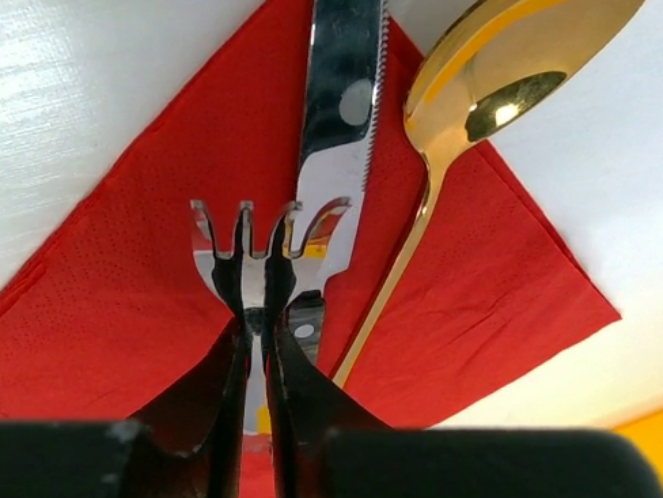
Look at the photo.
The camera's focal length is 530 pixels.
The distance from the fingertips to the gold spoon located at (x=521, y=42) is 93 millimetres.
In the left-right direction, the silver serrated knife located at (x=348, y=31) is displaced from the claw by 18 millimetres right.
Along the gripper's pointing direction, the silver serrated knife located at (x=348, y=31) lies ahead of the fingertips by 12 millimetres.
